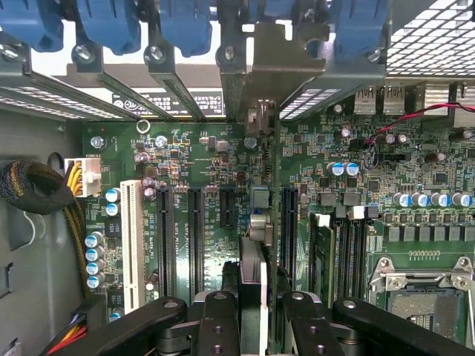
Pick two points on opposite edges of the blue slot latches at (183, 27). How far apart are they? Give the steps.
True size: about 1.2 cm
Endpoints: (161, 30), (211, 24)
Size in the image = sqrt((211 - 161)^2 + (30 - 24)^2) = 50 px
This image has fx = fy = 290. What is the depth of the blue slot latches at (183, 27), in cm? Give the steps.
Depth = focal length * true size / size in the image = 290 * 1.2 / 50 = 7.0 cm
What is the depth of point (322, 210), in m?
0.195
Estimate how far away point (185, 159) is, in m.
0.191
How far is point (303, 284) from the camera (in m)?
0.199
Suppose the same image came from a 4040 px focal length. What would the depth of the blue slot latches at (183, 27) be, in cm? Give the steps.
Depth = focal length * true size / size in the image = 4040 * 1.2 / 50 = 97.0 cm
